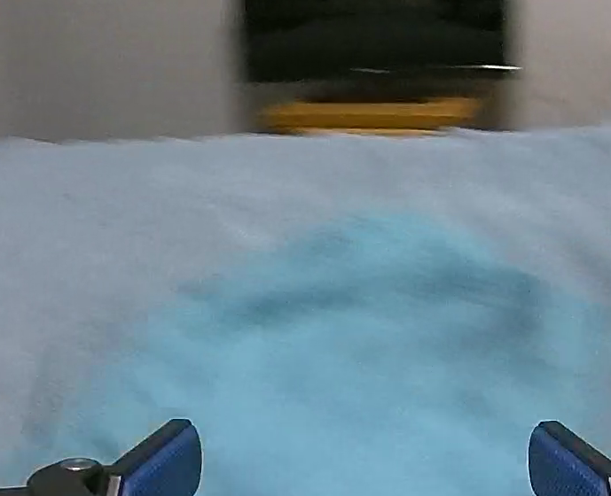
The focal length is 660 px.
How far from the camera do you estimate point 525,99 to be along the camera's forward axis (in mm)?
1978

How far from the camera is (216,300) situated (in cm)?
39.6

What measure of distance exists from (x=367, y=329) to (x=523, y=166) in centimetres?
47.6

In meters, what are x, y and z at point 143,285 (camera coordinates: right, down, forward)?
(-0.146, 0.033, 0.585)

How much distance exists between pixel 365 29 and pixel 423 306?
1.730 m

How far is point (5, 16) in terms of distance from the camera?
2637 mm

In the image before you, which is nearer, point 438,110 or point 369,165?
point 369,165

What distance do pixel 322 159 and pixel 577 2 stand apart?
1.411 m

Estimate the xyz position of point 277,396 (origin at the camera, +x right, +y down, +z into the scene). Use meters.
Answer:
(-0.014, 0.071, 0.315)

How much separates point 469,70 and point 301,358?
1.748m

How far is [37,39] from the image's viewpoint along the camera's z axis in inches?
102.94

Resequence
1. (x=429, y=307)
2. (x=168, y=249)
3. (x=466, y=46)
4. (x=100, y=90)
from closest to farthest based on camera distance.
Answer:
(x=429, y=307) → (x=168, y=249) → (x=466, y=46) → (x=100, y=90)

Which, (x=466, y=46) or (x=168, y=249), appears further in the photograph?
(x=466, y=46)

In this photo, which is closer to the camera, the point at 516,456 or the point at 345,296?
the point at 516,456

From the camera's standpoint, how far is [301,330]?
362mm

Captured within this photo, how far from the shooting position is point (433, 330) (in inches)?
14.10

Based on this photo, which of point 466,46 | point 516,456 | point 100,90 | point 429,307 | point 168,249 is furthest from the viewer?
point 100,90

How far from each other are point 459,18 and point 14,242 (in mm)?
1537

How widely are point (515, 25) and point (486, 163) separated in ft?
4.431

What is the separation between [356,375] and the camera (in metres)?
0.327

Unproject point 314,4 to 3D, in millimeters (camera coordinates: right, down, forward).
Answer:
(17, -759, 1976)

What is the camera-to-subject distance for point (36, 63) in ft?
8.727

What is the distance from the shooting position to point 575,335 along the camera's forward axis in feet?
1.156
